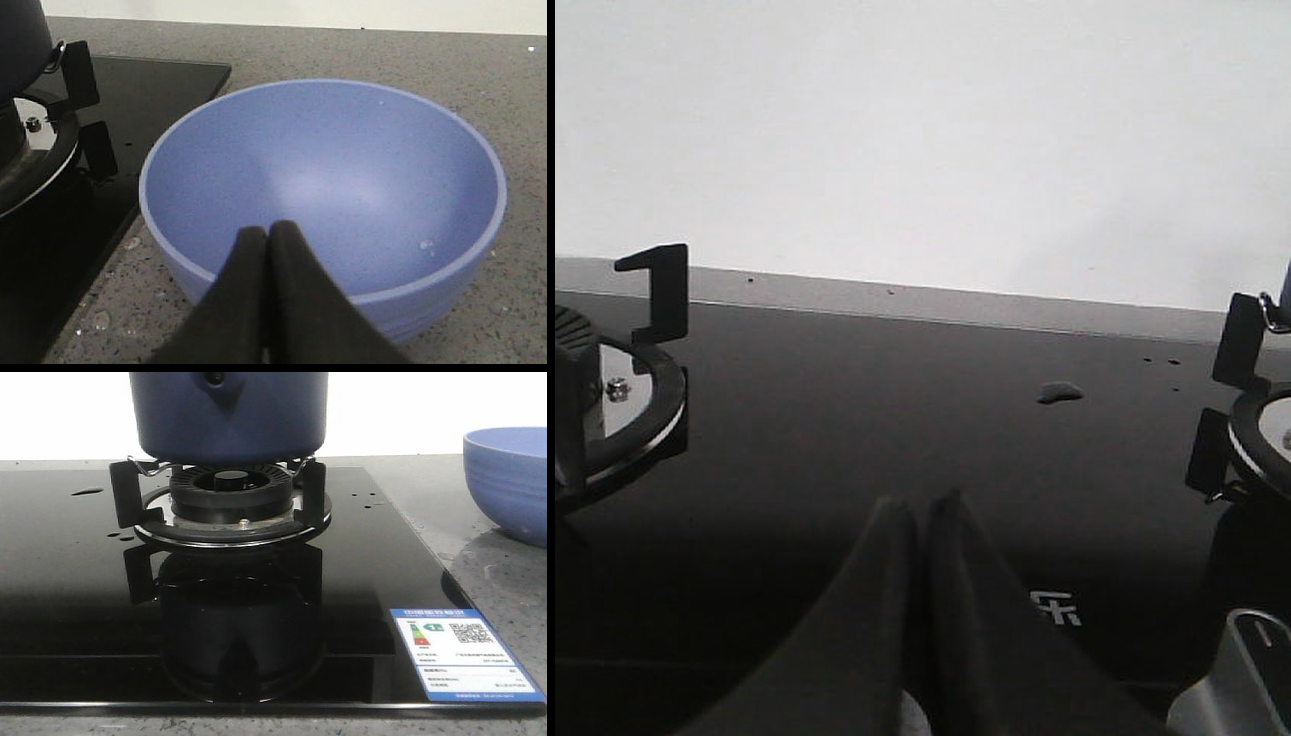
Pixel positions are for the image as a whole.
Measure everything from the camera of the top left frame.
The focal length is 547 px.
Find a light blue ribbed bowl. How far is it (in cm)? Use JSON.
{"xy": [323, 196], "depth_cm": 29.4}
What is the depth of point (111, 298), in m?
0.267
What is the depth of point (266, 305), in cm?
8.9
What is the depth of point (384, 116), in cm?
28.1
